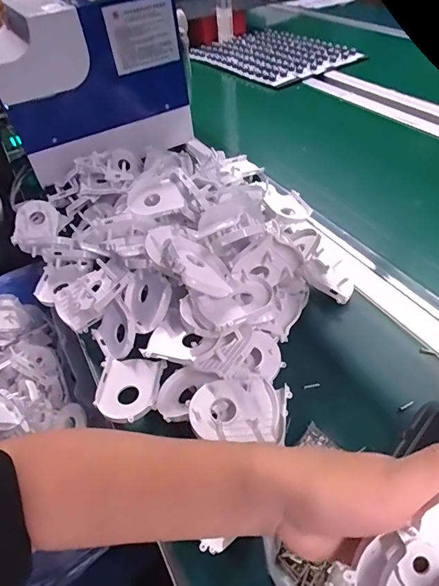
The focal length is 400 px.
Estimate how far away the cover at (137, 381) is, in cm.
44.1
